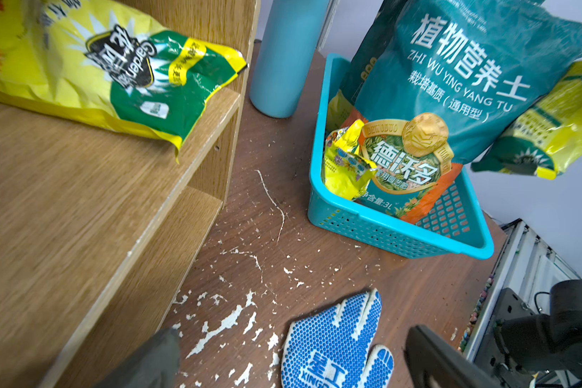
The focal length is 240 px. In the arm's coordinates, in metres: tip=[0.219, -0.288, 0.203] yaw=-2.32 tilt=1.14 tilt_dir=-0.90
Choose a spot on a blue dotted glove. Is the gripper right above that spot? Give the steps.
Blue dotted glove: at (334, 383)
Where the gripper would land: (226, 373)
Offset right in the picture ~ 0.114 m
Offset up in the picture ~ -0.006 m
Picture right, in the arm's axes = (cos(yaw), sin(yaw)) = (cos(-2.32), sin(-2.32)) = (-0.681, -0.732)
Picture up, in the arm's axes = (-sin(yaw), cos(yaw)) = (0.732, -0.681)
Move = offset right * picture right + offset up * picture up = 0.114 * (-0.681, -0.732) + (-0.006) * (0.732, -0.681) = (-0.082, -0.079) m
Goal = tip + move = (0.219, -0.288) + (-0.082, -0.079) = (0.137, -0.367) m
Distance to move = sqrt((-0.082)**2 + (-0.079)**2) = 0.114 m
Lined up (within 0.02 m)? 0.114 >= 0.02, so no
